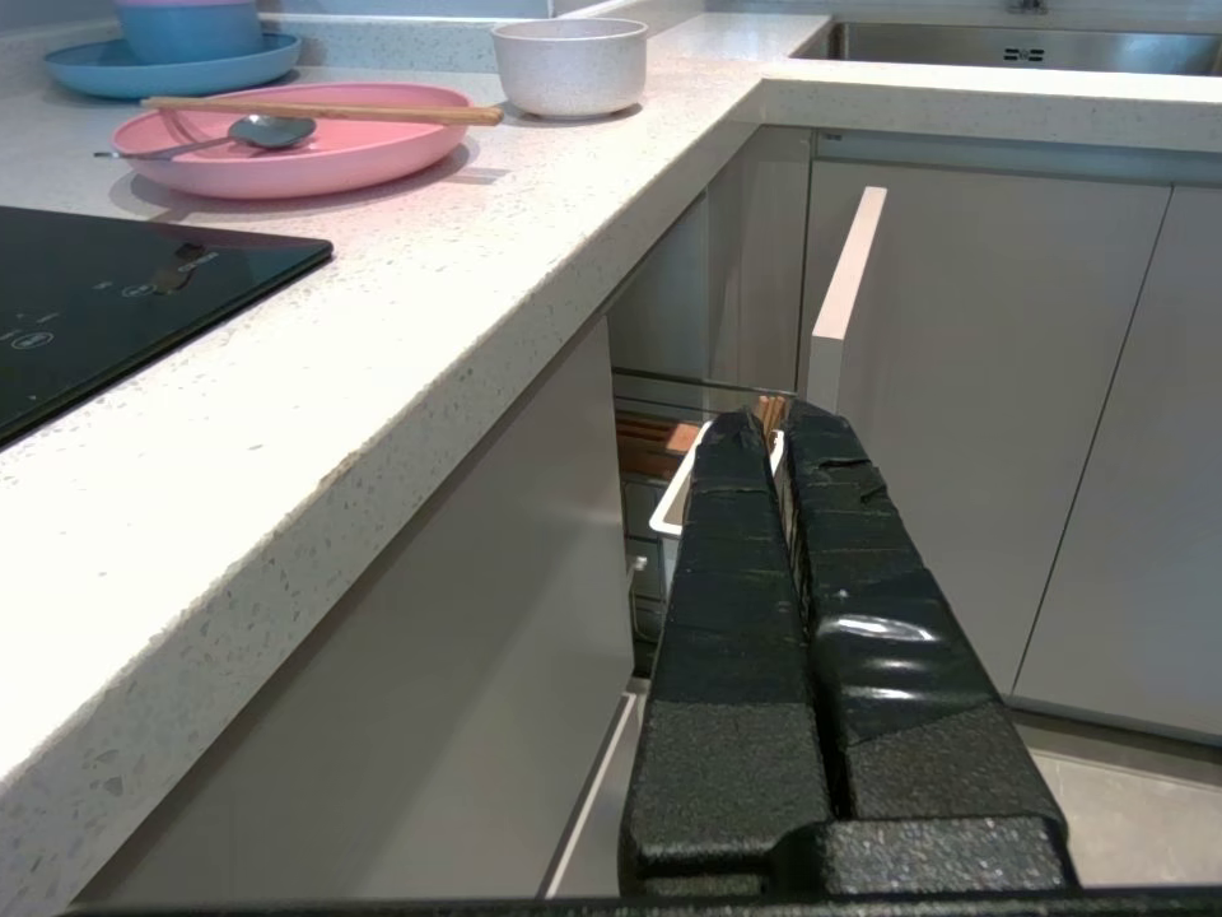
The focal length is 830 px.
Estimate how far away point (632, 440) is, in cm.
73.4
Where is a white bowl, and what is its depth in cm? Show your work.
Pixel: (570, 59)
Edges: (498, 68), (646, 68)
Size in the image = 646 - 498 = 148 px
Real size: about 10.3 cm
Distance from the camera = focal length * real size / size in the image = 830 * 10.3 / 148 = 57.8 cm
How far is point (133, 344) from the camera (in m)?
0.283
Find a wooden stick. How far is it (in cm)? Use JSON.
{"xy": [287, 106], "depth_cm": 48.1}
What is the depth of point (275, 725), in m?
0.260
